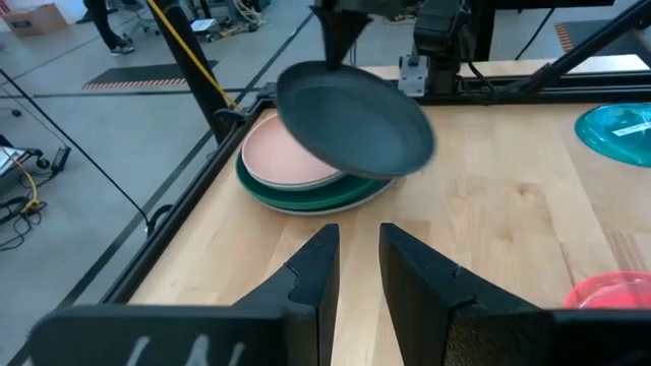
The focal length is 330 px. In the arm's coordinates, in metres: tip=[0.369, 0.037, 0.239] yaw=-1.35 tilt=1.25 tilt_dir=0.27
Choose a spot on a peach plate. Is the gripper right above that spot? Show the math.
Peach plate: pixel (288, 158)
Spot straight below the gripper: below the image
Gap right in the image ≈ -0.101 m
Gap up in the image ≈ 0.353 m
Image right, in the arm's axes = (cos(yaw), sin(yaw)) = (cos(-1.35), sin(-1.35)) = (0.219, -0.976)
Image up, in the arm's axes = (-sin(yaw), cos(yaw)) = (0.976, 0.219)
Move = gap right · image right + gap up · image up = -0.101 · (0.219, -0.976) + 0.353 · (0.976, 0.219) = (0.322, 0.176) m
New position = tip + move = (0.369, 0.037) + (0.322, 0.176) = (0.691, 0.213) m
Length of the move = √(0.322² + 0.176²) = 0.367 m
Lined up (within 0.02 m)? 0.367 ≥ 0.02, so no
